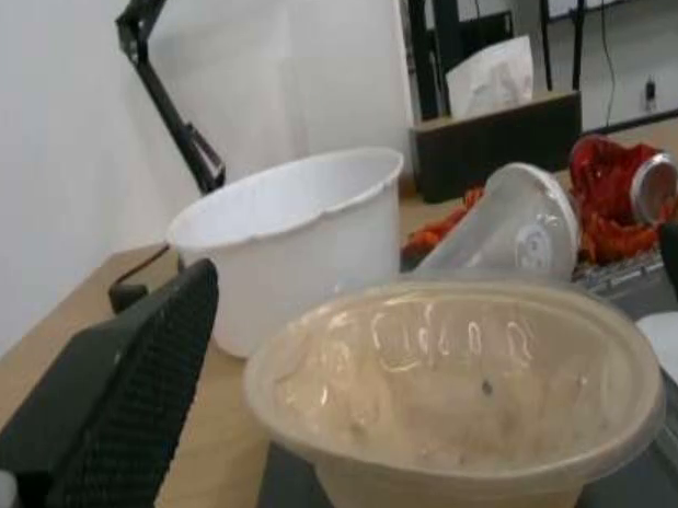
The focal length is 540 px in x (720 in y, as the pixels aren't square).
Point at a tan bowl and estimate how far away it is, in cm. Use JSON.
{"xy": [457, 403], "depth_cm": 30.3}
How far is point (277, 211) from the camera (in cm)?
59.7
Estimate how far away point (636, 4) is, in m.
2.82
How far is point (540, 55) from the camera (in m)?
2.68
